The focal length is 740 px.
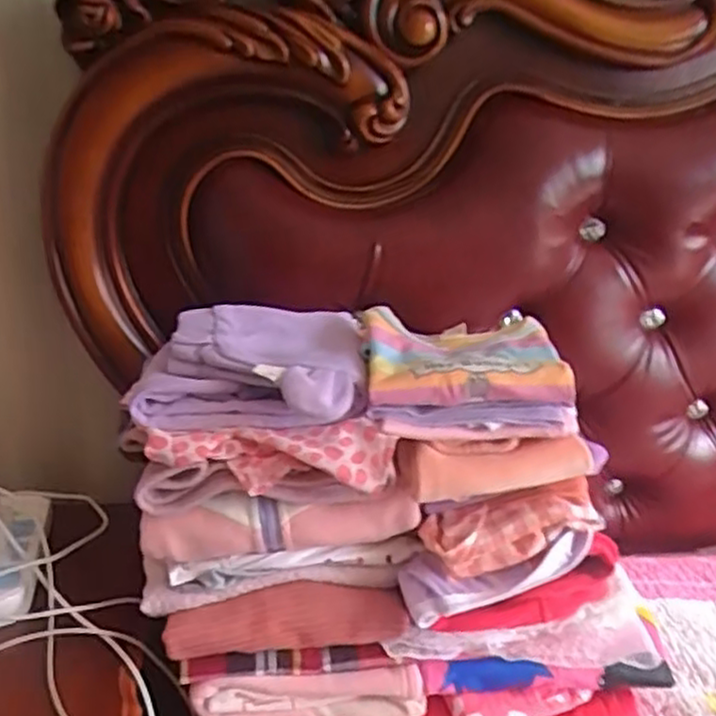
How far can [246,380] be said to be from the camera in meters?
0.587

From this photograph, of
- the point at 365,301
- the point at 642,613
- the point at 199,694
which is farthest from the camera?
the point at 365,301

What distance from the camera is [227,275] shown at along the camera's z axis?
3.745 ft

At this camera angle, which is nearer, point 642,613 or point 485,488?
point 485,488

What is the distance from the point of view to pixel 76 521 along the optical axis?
82.9 centimetres

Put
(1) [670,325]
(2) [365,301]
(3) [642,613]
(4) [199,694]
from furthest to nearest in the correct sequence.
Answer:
1. (1) [670,325]
2. (2) [365,301]
3. (3) [642,613]
4. (4) [199,694]

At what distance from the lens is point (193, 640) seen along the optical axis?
58.9 centimetres

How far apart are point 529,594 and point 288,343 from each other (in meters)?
0.292

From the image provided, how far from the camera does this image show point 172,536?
1.914ft

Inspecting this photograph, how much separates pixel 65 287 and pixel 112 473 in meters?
0.201

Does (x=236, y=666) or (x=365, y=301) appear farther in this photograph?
(x=365, y=301)

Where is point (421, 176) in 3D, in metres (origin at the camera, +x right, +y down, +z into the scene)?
(0.071, -0.202, 0.827)

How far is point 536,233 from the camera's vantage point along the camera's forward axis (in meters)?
0.787

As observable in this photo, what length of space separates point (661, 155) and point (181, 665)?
2.272ft

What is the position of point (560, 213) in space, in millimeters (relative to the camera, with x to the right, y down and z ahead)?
(219, -156, 802)

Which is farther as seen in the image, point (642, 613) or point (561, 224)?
point (561, 224)

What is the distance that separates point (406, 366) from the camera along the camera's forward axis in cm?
59.1

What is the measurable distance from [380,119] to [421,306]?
0.221 m

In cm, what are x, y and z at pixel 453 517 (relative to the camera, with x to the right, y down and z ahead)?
(8.0, 13.3, 61.7)

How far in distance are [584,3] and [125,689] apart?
3.213ft

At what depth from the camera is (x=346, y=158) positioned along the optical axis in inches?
32.63

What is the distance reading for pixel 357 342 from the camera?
679 millimetres

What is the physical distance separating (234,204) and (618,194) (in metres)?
0.473
